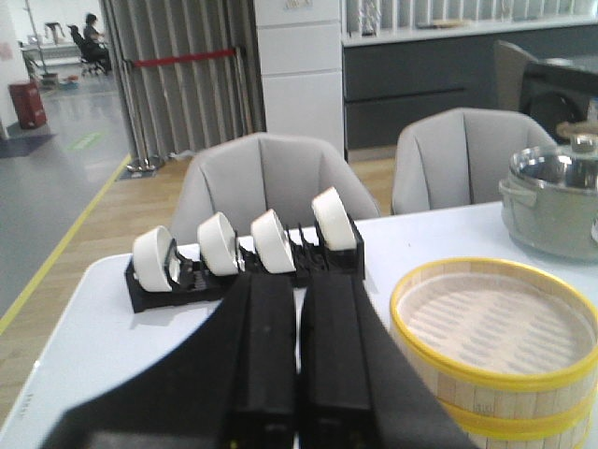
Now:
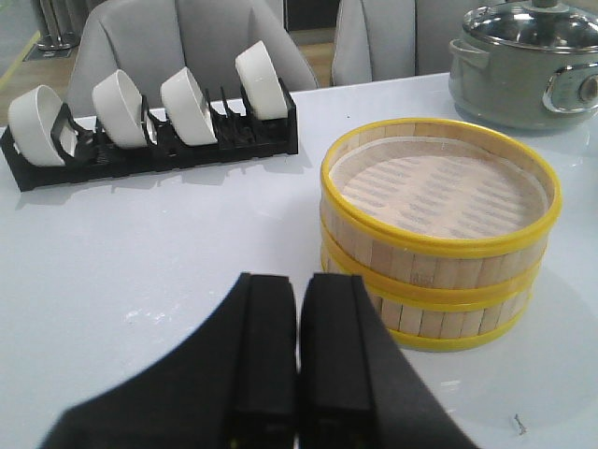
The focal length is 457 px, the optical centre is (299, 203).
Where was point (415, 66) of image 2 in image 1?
[470, 193]
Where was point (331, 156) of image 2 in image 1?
[398, 294]
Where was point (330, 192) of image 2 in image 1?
[398, 325]
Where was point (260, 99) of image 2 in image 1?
[332, 234]
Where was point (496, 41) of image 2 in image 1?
[542, 184]
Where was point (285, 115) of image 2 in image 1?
[354, 247]
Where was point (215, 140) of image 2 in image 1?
[294, 269]
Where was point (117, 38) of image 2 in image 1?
[212, 180]
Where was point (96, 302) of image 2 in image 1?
hidden
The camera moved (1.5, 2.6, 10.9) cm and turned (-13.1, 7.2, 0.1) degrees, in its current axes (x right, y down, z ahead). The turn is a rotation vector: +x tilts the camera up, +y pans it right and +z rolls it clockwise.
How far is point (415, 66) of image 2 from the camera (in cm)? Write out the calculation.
Same point in image 1: (470, 193)
Lens distortion: small
Without the rotation = (470, 193) rotated by (13.1, -7.2, -0.1) degrees = (411, 88)
Parallax in y = 88 - 66 = 22 px
Pixels from centre = 88 - 203 = -115 px
Depth = (focal length * move down - pixels from centre * move ahead) / parallax = (457 * 2.6 - (-115) * 10.9) / 22 = (1188.2 - (-1253.5)) / 22 = 2441.7 / 22 = 111.0 cm
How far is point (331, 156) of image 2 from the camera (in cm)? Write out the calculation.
Same point in image 1: (398, 294)
Lens distortion: small
Without the rotation = (398, 294) rotated by (13.1, -7.2, -0.1) degrees = (338, 187)
Parallax in y = 187 - 156 = 31 px
Pixels from centre = 187 - 203 = -16 px
Depth = (focal length * move down - pixels from centre * move ahead) / parallax = (457 * 2.6 - (-16) * 10.9) / 31 = (1188.2 - (-174.4)) / 31 = 1362.6 / 31 = 44.0 cm
